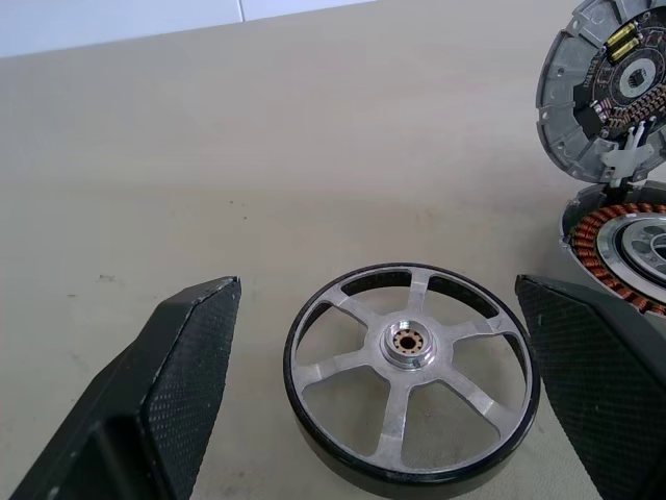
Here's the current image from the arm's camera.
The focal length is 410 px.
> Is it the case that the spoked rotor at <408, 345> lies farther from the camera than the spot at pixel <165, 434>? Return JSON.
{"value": true}
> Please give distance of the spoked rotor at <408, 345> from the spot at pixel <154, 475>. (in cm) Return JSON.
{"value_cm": 9.5}
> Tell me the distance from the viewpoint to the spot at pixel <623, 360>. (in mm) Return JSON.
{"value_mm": 65}
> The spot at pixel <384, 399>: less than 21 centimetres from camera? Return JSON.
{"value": true}
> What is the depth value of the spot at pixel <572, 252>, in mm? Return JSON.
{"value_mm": 175}
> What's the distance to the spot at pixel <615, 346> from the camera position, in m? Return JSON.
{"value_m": 0.067}
